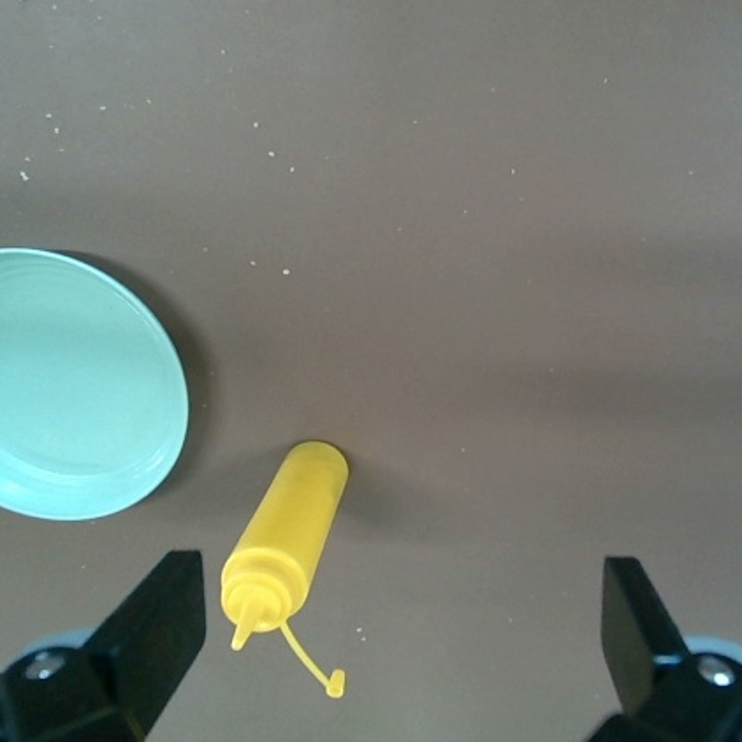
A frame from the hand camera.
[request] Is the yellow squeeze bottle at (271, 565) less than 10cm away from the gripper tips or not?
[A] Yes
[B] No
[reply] B
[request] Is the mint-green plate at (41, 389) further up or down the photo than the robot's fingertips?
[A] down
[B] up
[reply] B
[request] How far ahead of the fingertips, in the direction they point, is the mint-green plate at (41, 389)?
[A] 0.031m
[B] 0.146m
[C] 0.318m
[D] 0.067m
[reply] C
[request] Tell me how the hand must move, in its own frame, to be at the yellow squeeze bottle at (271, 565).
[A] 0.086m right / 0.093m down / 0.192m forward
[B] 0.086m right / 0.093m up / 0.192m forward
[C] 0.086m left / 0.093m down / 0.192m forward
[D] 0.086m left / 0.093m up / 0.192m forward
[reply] C
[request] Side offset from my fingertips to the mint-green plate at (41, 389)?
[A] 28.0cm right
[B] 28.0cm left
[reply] B
